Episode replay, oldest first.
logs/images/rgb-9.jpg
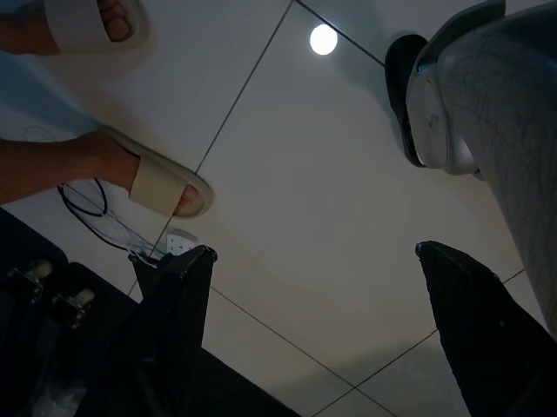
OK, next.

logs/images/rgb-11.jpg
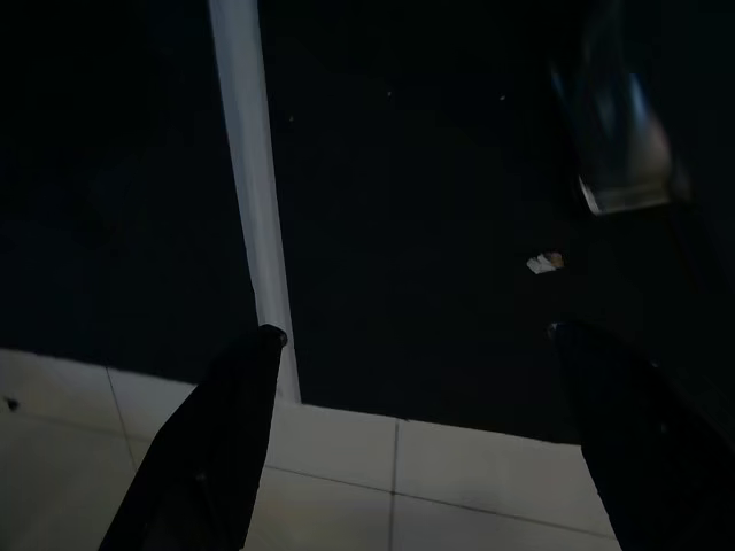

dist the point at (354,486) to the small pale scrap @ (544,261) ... 58 cm
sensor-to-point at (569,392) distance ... 10 cm
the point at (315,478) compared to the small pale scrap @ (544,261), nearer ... the small pale scrap @ (544,261)
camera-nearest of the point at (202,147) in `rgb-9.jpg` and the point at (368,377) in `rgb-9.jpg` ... the point at (202,147) in `rgb-9.jpg`
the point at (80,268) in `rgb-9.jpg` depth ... 89 cm
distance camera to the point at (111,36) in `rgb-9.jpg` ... 55 cm
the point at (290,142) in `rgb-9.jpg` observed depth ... 63 cm
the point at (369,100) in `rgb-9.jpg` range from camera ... 57 cm
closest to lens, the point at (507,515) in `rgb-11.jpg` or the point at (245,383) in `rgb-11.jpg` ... the point at (245,383) in `rgb-11.jpg`
